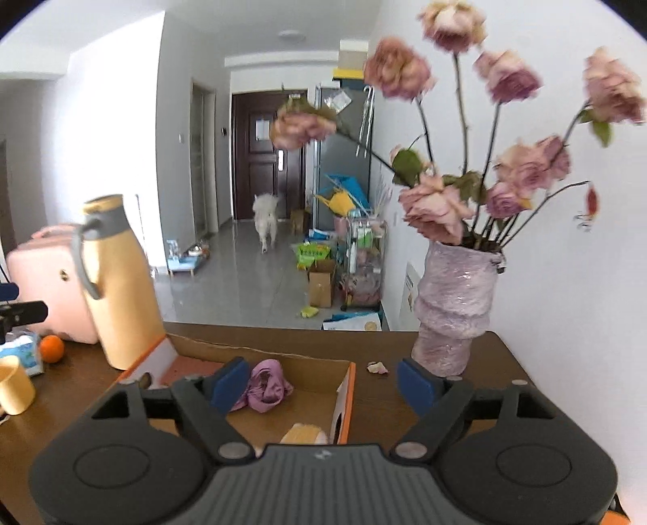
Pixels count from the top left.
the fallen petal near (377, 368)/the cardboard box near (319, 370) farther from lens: fallen petal
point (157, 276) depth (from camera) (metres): 2.72
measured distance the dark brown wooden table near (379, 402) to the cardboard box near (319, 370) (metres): 0.11
